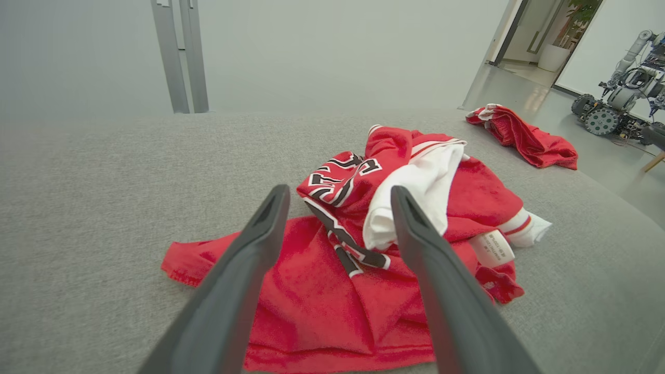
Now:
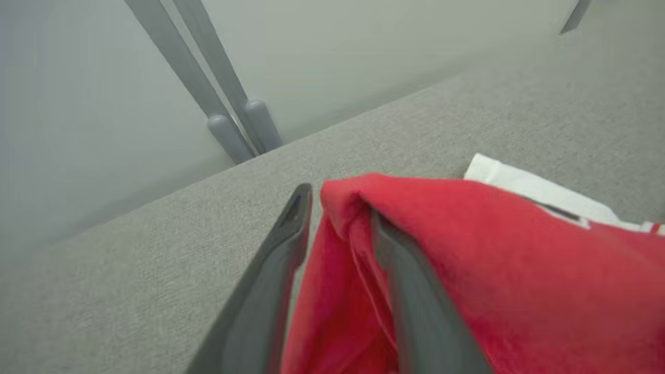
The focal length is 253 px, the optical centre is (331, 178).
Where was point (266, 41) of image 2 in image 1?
[224, 69]
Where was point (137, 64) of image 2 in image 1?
[130, 55]
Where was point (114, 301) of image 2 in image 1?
[85, 130]
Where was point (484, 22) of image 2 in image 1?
[374, 101]
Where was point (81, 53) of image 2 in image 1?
[95, 35]
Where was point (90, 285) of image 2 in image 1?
[69, 125]
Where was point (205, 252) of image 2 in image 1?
[152, 123]
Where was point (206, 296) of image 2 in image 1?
[148, 133]
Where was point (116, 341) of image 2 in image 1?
[83, 140]
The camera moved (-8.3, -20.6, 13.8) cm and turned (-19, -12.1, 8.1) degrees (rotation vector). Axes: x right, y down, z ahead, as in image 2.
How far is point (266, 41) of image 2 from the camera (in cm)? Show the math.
In image 1: (224, 69)
Lens distortion: small
Corrected for the turn = (224, 69) rotated by (19, 12.1, -8.1) degrees = (245, -20)
Parallax in y = -20 - 41 = -61 px
Pixels from centre = -20 - 178 = -198 px
Depth = (focal length * move down - pixels from centre * move ahead) / parallax = (253 * (-20.6) - (-198) * 13.8) / (-61) = (-5211.8 - (-2732.4)) / (-61) = -2479.4 / (-61) = 40.6 cm
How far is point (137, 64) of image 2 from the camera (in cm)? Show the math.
In image 1: (130, 55)
Lens distortion: too large to triangulate
Estimated depth: about 34.5 cm
